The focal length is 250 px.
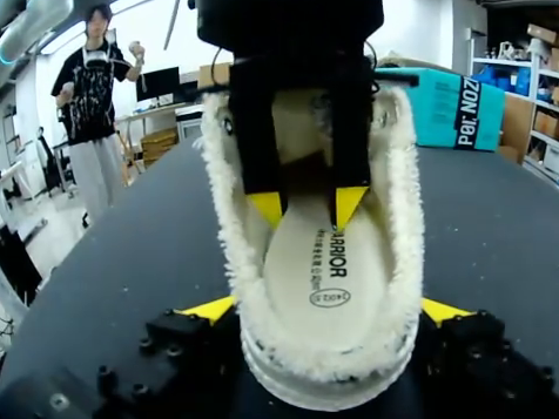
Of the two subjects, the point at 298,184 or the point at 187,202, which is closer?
the point at 298,184

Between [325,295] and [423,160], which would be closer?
[325,295]

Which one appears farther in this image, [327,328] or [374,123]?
[374,123]

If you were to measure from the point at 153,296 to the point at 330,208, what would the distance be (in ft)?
0.425

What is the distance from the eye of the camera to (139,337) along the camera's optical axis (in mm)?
108

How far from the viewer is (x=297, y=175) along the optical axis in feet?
0.569

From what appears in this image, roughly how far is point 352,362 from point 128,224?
233mm

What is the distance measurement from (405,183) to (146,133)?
138.58 inches

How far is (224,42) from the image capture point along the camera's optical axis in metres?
0.101

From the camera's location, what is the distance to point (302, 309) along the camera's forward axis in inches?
3.45

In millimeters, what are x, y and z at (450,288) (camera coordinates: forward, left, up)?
(118, -101, -49)

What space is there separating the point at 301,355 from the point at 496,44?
4.425 m

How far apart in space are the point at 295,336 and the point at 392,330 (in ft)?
0.105

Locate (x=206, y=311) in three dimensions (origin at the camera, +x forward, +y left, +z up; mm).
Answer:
(91, 31, -41)

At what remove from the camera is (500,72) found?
73.19 inches

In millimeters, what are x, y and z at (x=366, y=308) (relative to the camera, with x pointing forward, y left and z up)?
(81, -31, -36)

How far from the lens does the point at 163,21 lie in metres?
2.330

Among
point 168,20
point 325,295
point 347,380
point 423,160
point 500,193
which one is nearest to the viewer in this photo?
point 347,380

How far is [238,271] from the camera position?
0.094 metres

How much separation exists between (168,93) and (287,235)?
327.2cm

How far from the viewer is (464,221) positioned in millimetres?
175

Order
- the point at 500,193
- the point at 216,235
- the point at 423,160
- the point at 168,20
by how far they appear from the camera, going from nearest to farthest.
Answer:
the point at 216,235 < the point at 500,193 < the point at 423,160 < the point at 168,20

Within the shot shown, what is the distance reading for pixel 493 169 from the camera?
28.8 centimetres
